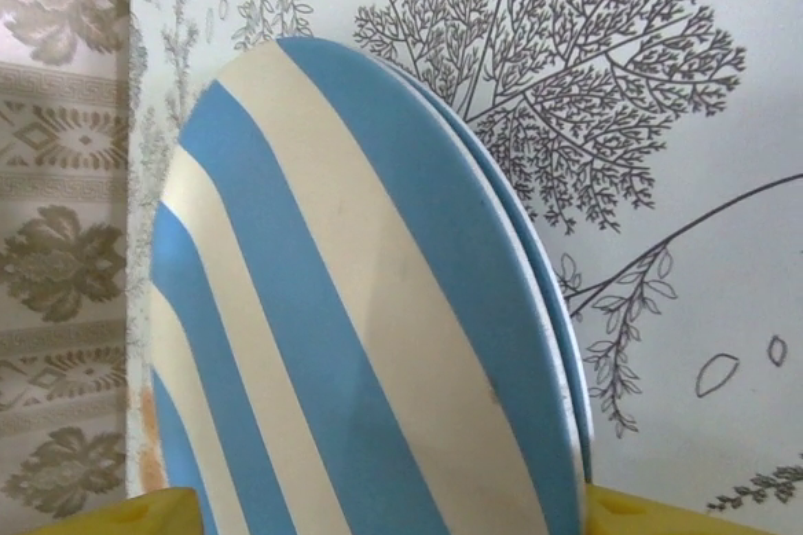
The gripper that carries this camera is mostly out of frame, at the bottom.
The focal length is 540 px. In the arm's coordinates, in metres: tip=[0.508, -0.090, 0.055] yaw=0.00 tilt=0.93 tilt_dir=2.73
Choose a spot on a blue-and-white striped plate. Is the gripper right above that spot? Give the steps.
Blue-and-white striped plate: pixel (358, 377)
Where the gripper would land: (430, 486)
Error right in the picture ~ -0.022 m
Error up in the picture ~ 0.017 m
Picture right, in the arm's axes = (cos(yaw), sin(yaw)) = (cos(0.00), sin(0.00)) = (1.000, 0.000)
Picture up, in the arm's axes = (-sin(yaw), cos(yaw)) = (0.000, 1.000)
Move = error right * picture right + error up * picture up = -0.022 * (1.000, 0.000) + 0.017 * (0.000, 1.000) = (-0.022, 0.017) m
Target = tip + move = (0.508, -0.090) + (-0.022, 0.017) = (0.486, -0.073) m
Distance to move = sqrt((-0.022)**2 + 0.017**2) = 0.028 m
Lined up (within 0.02 m)? 0.028 >= 0.02, so no
